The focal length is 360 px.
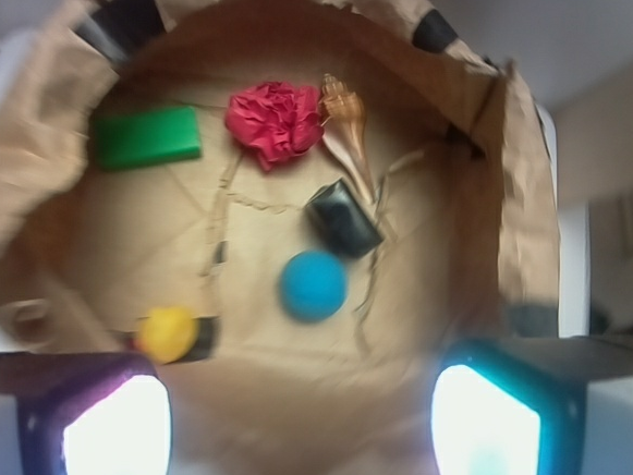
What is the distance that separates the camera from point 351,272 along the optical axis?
9.52 inches

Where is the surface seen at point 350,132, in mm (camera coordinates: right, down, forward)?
(22, -67, 233)

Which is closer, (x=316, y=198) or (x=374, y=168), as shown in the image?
(x=316, y=198)

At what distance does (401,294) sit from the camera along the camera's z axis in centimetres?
24.5

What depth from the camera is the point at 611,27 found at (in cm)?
20.7

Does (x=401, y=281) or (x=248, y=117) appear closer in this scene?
(x=248, y=117)

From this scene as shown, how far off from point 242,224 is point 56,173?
4.81 inches

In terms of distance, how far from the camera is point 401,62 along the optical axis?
20.4 cm

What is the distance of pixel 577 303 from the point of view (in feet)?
0.913

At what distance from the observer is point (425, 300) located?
247 mm

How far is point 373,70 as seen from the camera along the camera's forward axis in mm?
234

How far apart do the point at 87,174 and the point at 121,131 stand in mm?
35

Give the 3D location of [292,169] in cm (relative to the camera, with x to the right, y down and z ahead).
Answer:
(-1.6, -4.6, 24.4)

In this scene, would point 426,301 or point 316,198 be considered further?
point 426,301

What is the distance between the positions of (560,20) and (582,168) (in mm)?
101

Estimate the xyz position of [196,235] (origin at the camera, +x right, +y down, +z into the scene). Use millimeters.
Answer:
(-76, -1, 223)

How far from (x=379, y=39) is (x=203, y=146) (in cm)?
12.4

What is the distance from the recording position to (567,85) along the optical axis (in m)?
0.259

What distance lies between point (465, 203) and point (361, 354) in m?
0.123

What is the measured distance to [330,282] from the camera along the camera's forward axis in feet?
0.672

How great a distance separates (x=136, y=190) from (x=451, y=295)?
219 mm
